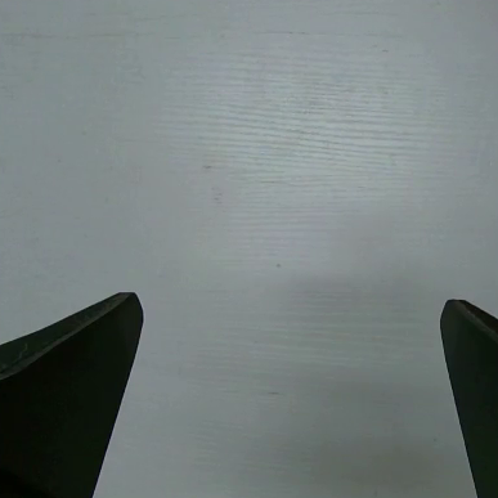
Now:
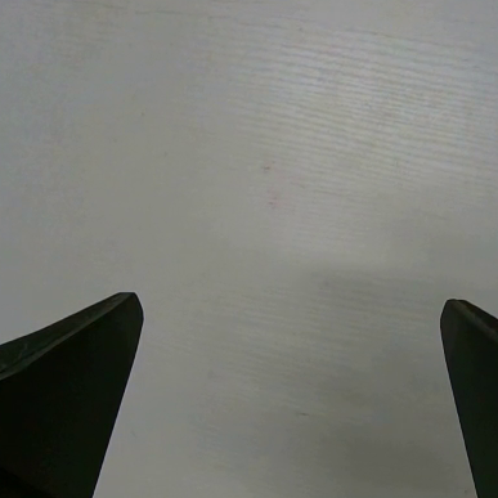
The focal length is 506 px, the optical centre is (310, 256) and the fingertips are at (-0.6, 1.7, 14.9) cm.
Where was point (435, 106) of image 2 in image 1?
[353, 89]
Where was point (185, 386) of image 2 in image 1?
[160, 392]
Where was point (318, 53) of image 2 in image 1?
[241, 56]
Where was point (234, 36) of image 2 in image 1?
[161, 50]
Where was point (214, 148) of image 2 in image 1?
[156, 154]
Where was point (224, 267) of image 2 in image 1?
[180, 269]
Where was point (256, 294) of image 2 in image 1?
[216, 293]
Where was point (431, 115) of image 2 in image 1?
[351, 98]
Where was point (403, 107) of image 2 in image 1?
[325, 94]
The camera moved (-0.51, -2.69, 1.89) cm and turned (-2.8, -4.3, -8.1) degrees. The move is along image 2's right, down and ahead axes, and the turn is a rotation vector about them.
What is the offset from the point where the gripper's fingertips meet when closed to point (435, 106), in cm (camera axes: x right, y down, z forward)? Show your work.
Same point in image 1: (353, 89)
Lens distortion: small
Corrected for the turn = (353, 89) rotated by (2.8, 4.3, 8.1) degrees = (418, 70)
Shift in y = 70 - 106 = -36 px
Pixels from centre = 70 - 256 = -186 px
Depth = (focal length * move down - pixels from centre * move ahead) / shift = (506 * (-2.69) - (-186) * 1.89) / (-36) = (-1361.14 - (-351.54)) / (-36) = -1009.6 / (-36) = 28.0 cm
Right of the camera = (x - centre x) * depth / focal length = (435 - 310) * 28.0 / 506 = 6.9 cm
Down from the camera = (y - centre y) * depth / focal length = (106 - 256) * 28.0 / 506 = -8.3 cm
Offset = (right, down, depth) - fingertips = (6.9, -8.3, 28.0) - (-0.6, 1.7, 14.9) = (7.5, -10.0, 13.1) cm
Would the fingertips close on that exact spot? no
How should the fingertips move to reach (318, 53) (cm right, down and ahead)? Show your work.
Same point in image 1: (241, 56)
Lens distortion: small
Corrected for the turn = (241, 56) rotated by (2.8, 4.3, 8.1) degrees = (309, 23)
Shift in y = 23 - 53 = -30 px
Pixels from centre = 23 - 256 = -233 px
Depth = (focal length * move down - pixels from centre * move ahead) / shift = (506 * (-2.69) - (-233) * 1.89) / (-30) = (-1361.14 - (-440.37)) / (-30) = -920.77 / (-30) = 30.7 cm
Right of the camera = (x - centre x) * depth / focal length = (318 - 310) * 30.7 / 506 = 0.5 cm
Down from the camera = (y - centre y) * depth / focal length = (53 - 256) * 30.7 / 506 = -12.3 cm
Offset = (right, down, depth) - fingertips = (0.5, -12.3, 30.7) - (-0.6, 1.7, 14.9) = (1.1, -14.0, 15.8) cm
Would the fingertips close on that exact spot? no
